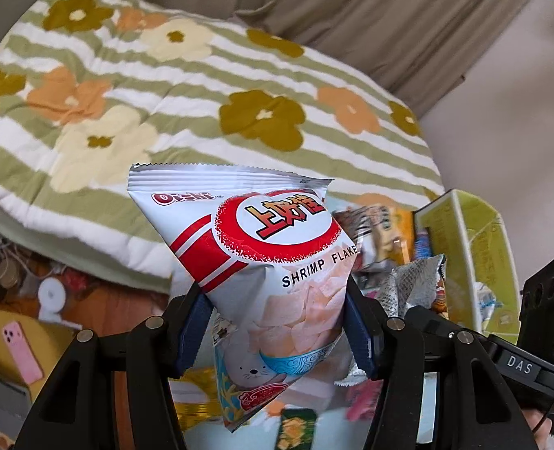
Input: Find the depth of the point at (279, 414). (Unit: cm) Leave out the unit.
Output: 23.2
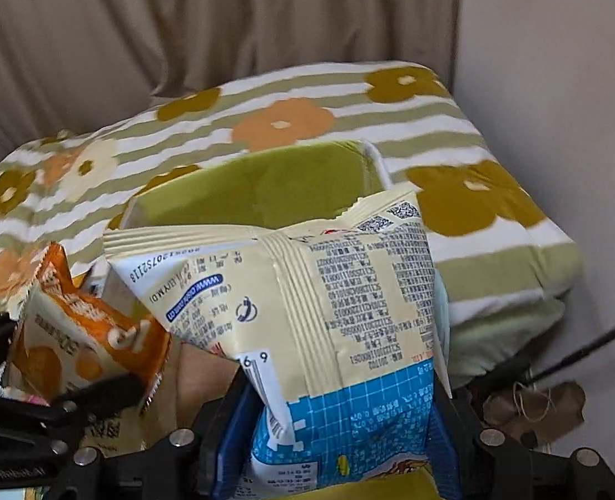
Input: Find the depth of the point at (308, 92). (Unit: cm) Leave out the unit.
Output: 100.6
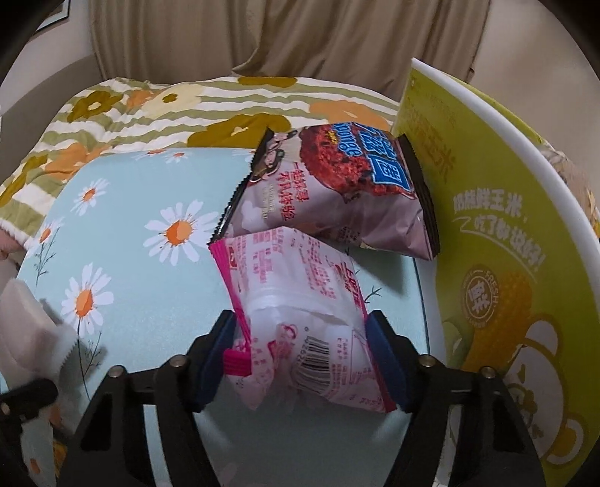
Input: Find the depth of the point at (197, 208). (Unit: cm) Leave out the unit.
Output: 16.7
